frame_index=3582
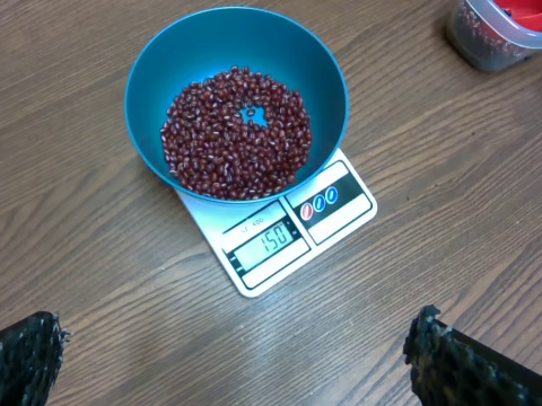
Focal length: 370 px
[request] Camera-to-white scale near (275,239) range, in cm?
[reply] 33.2
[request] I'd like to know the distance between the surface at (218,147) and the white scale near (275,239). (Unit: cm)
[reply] 9.6
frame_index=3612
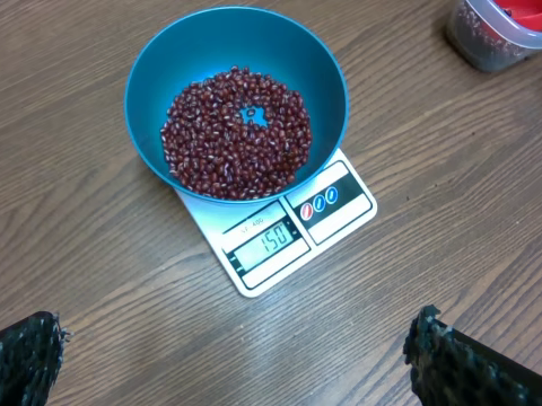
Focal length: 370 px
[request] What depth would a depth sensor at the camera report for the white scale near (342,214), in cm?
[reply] 34.7
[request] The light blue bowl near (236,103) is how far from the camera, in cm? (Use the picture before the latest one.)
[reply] 33.6
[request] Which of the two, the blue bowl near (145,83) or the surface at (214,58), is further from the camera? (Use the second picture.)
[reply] surface at (214,58)
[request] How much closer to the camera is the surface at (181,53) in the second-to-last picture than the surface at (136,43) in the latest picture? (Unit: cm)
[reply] 8.8
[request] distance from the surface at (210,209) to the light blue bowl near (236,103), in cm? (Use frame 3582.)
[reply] 10.1
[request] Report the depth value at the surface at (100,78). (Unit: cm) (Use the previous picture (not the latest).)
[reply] 38.2
